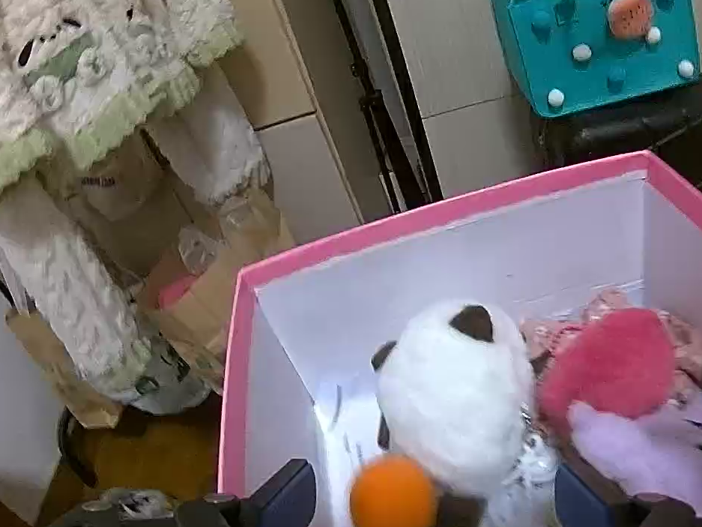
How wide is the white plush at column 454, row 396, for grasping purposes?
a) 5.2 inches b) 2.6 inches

b

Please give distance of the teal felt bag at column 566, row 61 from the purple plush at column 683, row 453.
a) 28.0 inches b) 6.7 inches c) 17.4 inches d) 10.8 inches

a

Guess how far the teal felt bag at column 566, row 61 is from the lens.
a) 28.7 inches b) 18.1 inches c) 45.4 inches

a

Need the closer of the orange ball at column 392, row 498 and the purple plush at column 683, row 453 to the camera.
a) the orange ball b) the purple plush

b

